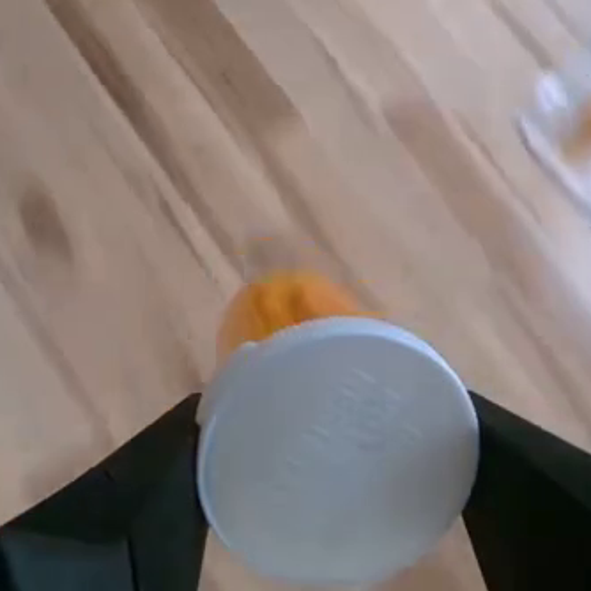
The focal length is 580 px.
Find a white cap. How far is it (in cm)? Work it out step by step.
Location: (337, 453)
Edges: (200, 451), (478, 451)
Span in pixels = 478 − 200 = 278 px
Actual span ≈ 4.3 cm
Depth = focal length × actual span / span in pixels = 580 × 4.3 / 278 = 9.0 cm
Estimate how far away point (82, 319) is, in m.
0.26
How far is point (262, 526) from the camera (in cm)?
8.8
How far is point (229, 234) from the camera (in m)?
0.29
